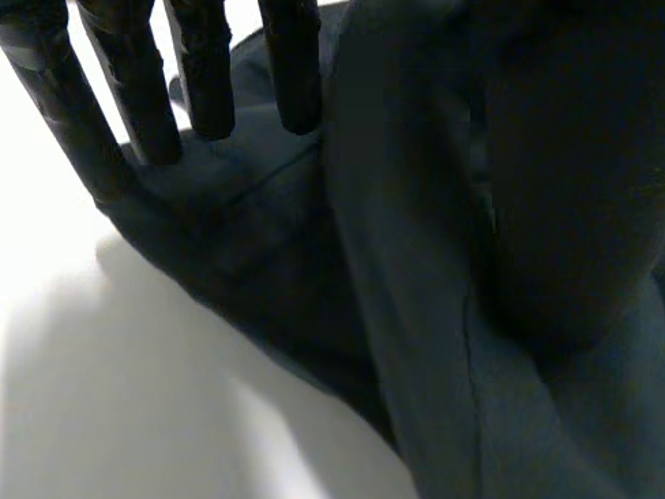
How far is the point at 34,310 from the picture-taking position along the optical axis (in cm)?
30.2

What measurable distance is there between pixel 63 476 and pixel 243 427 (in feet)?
0.285

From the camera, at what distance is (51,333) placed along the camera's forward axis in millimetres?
292

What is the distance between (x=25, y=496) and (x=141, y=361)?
0.083 metres

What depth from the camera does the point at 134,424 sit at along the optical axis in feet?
0.843

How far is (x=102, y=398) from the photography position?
0.266 metres

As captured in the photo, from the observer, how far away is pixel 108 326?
297 mm

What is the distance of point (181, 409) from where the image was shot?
0.265 m

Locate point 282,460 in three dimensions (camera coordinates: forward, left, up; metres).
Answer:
(0.252, 0.024, -0.102)

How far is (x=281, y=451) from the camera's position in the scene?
0.835 ft

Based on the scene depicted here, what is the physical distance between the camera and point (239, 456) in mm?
251

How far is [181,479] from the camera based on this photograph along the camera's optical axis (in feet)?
0.789

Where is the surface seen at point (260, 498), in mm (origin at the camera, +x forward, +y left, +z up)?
(238, 33, -114)

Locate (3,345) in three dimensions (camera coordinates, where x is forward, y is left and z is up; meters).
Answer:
(0.283, 0.183, -0.053)
